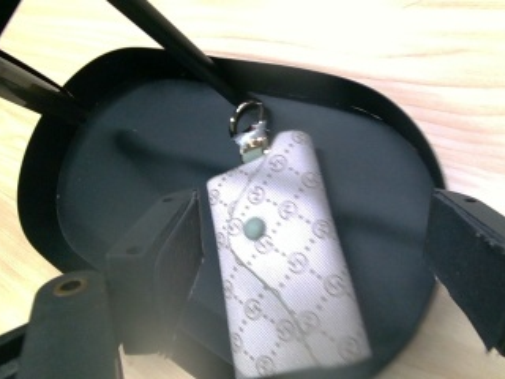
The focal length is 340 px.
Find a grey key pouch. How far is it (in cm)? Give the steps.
Position in the image: (286, 253)
Endpoints: (221, 267), (340, 243)
Apparent size = √((340 − 221)² + (267 − 243)²) = 121 px
Physical size ≈ 5.9 cm
Depth = focal length × physical size ÷ apparent size = 340 × 5.9 ÷ 121 = 16.6 cm
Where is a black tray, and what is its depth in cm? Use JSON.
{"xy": [44, 206], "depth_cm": 25.9}
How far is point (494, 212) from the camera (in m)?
0.09
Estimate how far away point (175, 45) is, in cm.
17.4
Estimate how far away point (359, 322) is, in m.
0.14
